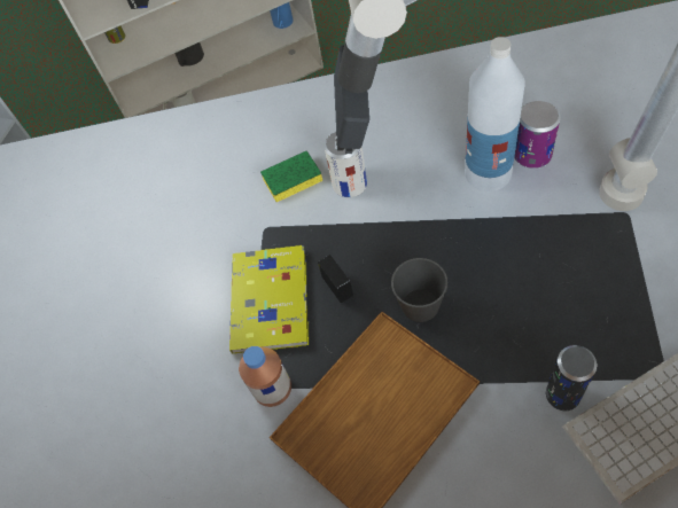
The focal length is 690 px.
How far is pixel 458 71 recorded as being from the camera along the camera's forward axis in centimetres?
142.7

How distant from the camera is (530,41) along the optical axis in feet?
4.75

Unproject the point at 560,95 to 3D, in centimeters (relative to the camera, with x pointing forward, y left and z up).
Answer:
(135.9, -44.7, 32.0)

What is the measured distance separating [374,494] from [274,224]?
0.52m

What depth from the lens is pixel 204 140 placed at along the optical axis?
1409mm

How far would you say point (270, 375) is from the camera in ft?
3.33

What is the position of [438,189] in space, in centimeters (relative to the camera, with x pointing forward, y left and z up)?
(127.4, -18.7, 12.0)

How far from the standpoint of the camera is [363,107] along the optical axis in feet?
2.86

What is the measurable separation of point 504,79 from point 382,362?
485 mm

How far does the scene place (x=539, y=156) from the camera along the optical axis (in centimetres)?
123.8

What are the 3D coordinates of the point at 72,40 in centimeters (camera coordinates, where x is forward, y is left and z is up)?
(263.8, 99.7, 80.2)

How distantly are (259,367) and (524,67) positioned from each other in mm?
853

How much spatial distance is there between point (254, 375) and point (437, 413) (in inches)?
11.27

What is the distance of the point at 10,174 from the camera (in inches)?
55.97

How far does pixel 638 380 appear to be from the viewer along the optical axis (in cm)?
102.4

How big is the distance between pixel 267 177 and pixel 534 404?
24.87 inches

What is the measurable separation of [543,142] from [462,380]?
453 millimetres

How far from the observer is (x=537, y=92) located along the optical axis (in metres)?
1.37
